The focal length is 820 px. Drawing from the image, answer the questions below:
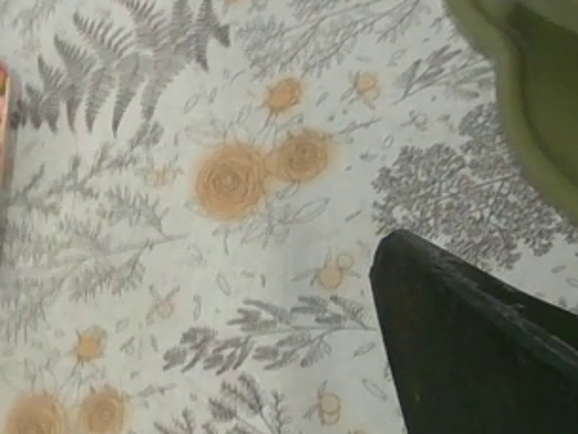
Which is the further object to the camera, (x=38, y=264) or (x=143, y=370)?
(x=38, y=264)

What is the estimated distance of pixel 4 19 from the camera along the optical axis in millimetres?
538

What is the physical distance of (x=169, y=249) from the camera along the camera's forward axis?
446 mm

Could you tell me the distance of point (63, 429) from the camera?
43.0cm

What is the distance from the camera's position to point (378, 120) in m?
0.43

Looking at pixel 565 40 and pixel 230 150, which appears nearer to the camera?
pixel 565 40

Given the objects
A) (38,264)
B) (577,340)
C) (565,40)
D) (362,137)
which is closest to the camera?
(577,340)

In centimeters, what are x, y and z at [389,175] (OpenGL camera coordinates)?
(4.8, 2.2, -42.4)

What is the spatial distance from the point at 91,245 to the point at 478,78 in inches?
8.87

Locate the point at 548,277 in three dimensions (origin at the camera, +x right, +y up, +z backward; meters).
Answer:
(0.111, -0.026, -0.389)

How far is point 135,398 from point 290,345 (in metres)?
0.09

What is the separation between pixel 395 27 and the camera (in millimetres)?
449

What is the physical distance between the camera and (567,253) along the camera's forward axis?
390 mm

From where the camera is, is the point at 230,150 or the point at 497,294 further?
the point at 230,150

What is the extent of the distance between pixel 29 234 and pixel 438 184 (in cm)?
23.5

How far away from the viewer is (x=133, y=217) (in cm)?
45.9

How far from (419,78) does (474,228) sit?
0.08 meters

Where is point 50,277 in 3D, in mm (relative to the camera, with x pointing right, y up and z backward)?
(-138, -35, -462)

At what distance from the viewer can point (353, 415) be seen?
1.288ft

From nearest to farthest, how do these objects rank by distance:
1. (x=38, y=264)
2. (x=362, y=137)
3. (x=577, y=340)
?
(x=577, y=340) → (x=362, y=137) → (x=38, y=264)

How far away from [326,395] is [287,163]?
0.12 metres

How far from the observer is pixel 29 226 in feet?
1.56

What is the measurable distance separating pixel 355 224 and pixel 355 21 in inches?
4.59
